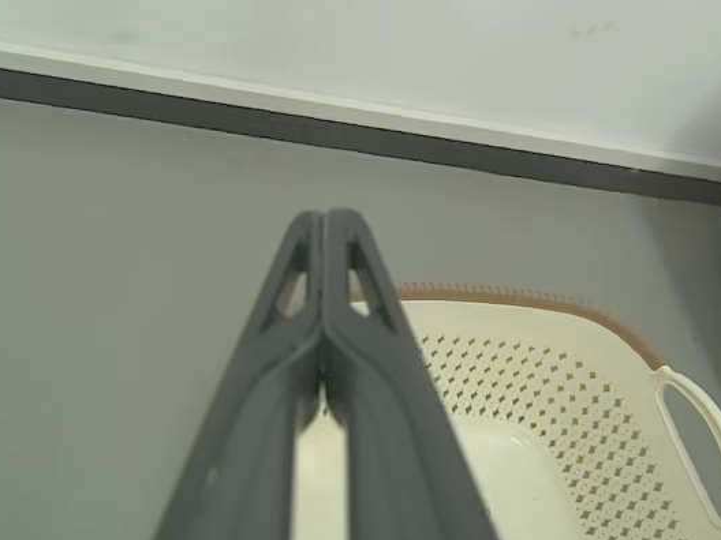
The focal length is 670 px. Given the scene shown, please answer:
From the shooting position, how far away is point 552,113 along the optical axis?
758mm

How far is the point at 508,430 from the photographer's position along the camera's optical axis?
582 millimetres

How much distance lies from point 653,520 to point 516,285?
0.885ft

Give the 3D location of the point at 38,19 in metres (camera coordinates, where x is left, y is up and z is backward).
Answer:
(0.316, 0.246, -0.610)

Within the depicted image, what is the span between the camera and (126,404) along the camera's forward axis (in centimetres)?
51.6

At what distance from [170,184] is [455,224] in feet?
1.02

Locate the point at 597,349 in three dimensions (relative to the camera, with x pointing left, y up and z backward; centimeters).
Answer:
(-18.0, -6.0, -52.3)

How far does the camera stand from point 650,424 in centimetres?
50.3

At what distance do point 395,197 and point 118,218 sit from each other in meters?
0.30

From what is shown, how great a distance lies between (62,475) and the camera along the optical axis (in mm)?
472

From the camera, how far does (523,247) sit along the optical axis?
0.74m

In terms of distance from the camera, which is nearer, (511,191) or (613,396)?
(613,396)

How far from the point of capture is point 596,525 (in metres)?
0.54

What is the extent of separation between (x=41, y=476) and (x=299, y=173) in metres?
0.39

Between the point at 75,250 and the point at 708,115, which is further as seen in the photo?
the point at 708,115

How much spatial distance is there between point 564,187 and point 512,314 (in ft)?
1.23

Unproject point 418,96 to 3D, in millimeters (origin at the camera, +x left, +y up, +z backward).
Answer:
(-64, 193, -723)

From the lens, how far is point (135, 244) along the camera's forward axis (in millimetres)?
606

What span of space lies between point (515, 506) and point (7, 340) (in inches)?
16.89

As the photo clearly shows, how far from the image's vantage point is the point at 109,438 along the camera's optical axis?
1.634ft
